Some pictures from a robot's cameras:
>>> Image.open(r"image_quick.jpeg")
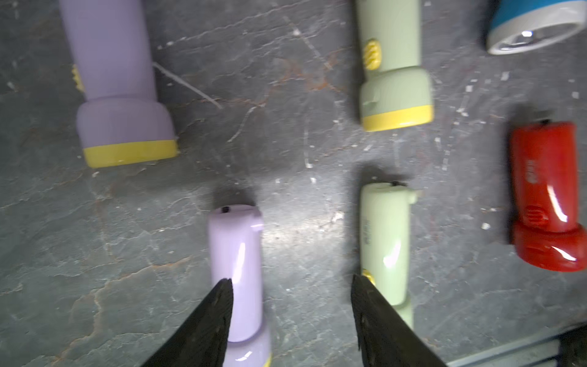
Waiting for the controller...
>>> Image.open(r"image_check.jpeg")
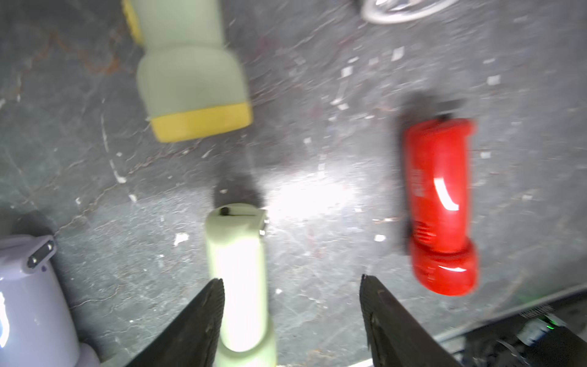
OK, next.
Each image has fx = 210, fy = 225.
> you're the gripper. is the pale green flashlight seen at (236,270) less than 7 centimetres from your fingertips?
Yes.
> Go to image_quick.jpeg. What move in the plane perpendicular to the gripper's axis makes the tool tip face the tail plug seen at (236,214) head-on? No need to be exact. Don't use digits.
Left by four centimetres and up by zero centimetres.
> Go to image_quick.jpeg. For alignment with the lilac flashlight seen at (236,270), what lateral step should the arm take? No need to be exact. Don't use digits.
Left by four centimetres.
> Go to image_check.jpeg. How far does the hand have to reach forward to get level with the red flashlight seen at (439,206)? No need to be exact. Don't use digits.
Five centimetres.
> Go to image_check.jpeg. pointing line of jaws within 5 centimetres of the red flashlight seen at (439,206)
No.
